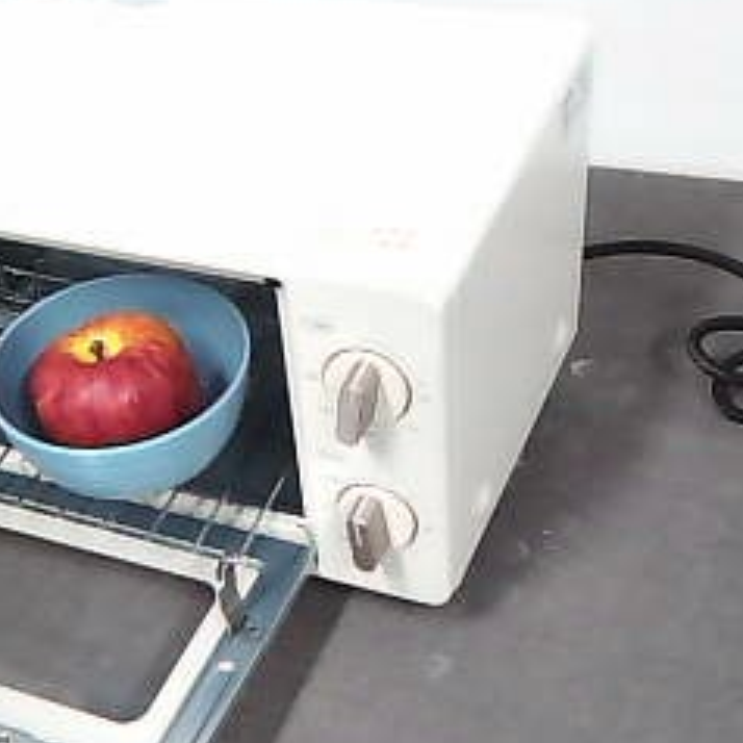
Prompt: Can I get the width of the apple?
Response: about 70 mm

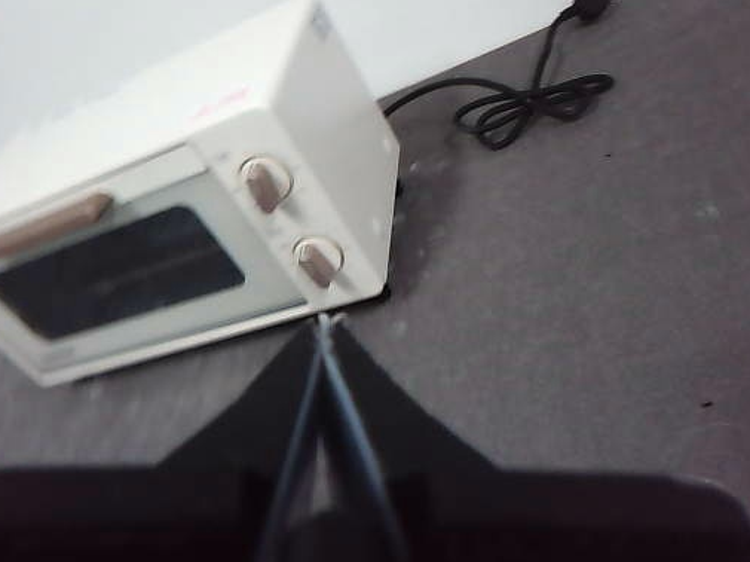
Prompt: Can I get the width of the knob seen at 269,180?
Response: about 36 mm

